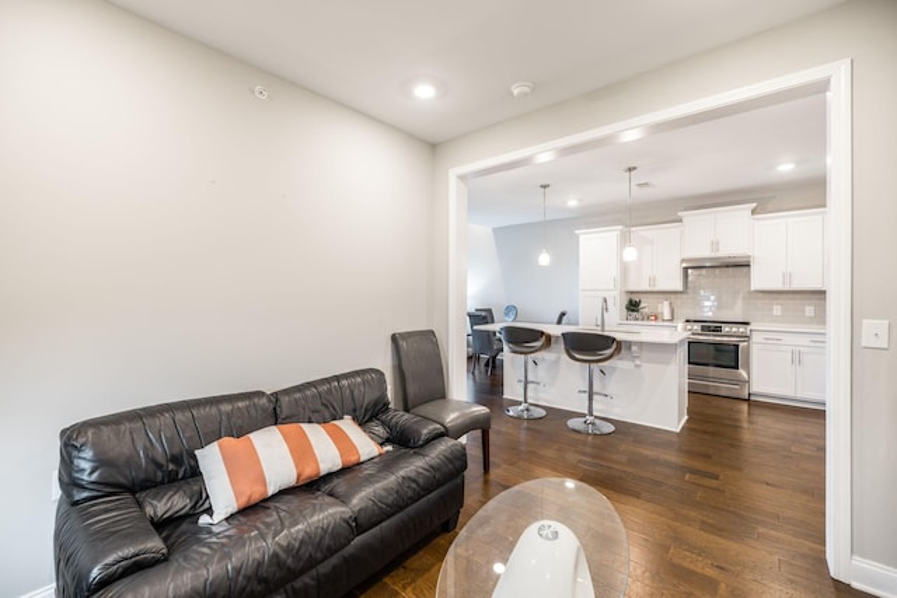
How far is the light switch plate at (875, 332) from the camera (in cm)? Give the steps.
Opposite edges: (875, 319), (875, 349)
True span ≈ 14.2 cm
Apparent span = 349 - 319 = 30 px
Focal length ≈ 380 px
Depth = focal length · true span / apparent span = 380 · 14.2 / 30 = 179.9 cm
